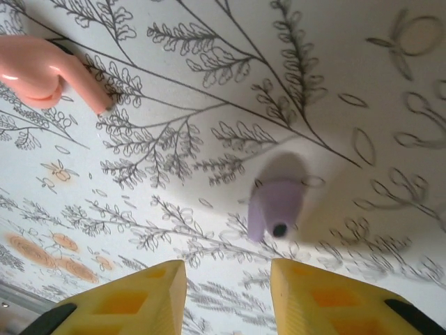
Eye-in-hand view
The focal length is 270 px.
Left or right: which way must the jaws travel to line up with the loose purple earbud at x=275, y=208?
Right.

